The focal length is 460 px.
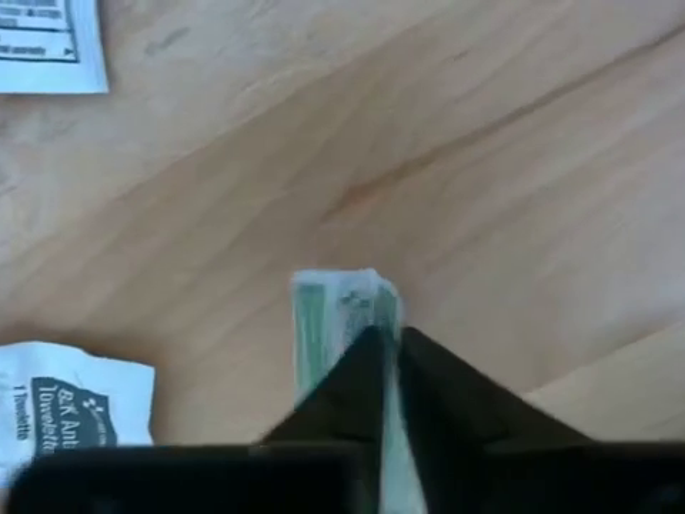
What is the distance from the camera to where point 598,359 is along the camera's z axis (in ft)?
0.370

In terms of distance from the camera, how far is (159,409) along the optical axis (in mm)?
111

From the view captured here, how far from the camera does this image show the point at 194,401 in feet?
0.363

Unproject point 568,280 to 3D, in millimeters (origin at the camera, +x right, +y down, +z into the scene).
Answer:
(52, 5, 105)

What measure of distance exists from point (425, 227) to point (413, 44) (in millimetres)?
36

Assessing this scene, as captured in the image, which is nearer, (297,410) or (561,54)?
(297,410)

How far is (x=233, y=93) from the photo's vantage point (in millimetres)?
89

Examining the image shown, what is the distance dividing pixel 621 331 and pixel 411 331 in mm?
53

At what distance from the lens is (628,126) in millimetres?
94

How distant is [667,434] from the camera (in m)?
0.122

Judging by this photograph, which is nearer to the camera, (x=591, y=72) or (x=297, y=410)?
(x=297, y=410)

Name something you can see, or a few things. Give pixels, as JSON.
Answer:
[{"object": "narrow grey-green wrapped strip", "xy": [338, 309]}]

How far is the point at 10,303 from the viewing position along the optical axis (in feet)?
0.329

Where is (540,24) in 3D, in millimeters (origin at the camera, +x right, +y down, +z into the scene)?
(38, -44, 87)

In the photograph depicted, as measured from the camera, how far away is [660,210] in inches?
3.97

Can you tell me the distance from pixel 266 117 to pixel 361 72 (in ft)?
0.067
